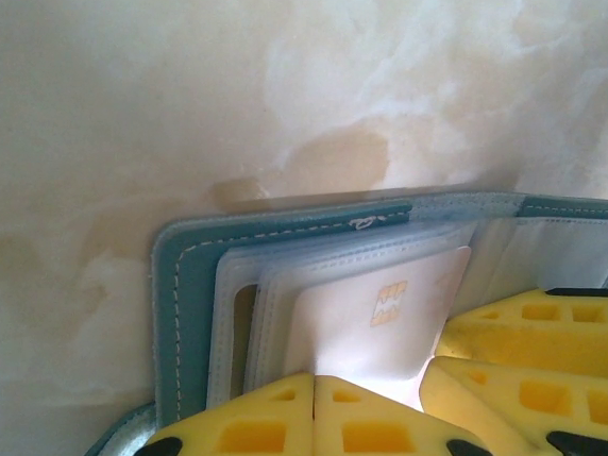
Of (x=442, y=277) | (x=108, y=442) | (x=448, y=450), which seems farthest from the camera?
(x=442, y=277)

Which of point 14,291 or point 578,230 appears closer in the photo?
point 14,291

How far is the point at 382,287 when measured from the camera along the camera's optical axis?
0.307 feet

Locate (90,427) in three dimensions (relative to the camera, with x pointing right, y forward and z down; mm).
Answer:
(-41, 80, 39)

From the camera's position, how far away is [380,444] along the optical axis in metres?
0.072

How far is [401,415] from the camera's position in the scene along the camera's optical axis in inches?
2.78

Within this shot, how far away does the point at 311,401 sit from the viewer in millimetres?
76

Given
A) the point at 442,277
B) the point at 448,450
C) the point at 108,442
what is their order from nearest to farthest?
1. the point at 448,450
2. the point at 108,442
3. the point at 442,277

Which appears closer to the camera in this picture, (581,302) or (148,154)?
(148,154)

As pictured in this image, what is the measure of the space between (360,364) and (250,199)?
2.09 inches

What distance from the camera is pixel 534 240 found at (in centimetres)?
12.1

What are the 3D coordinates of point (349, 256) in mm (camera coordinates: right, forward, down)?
(9, 84, 6)

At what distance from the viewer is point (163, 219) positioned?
6.8 centimetres

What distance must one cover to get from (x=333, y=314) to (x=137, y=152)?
0.050m

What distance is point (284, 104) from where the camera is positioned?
0.071 meters

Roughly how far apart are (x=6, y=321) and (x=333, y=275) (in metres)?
0.055

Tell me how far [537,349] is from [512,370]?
2.1cm

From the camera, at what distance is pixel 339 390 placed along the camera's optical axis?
0.265 feet

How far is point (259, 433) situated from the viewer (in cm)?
7.1

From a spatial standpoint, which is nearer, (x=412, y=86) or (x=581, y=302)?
(x=412, y=86)

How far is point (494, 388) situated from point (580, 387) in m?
0.018

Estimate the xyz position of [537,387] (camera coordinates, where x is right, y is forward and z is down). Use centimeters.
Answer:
(5.4, 9.3, 3.7)

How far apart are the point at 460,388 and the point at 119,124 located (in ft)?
0.296
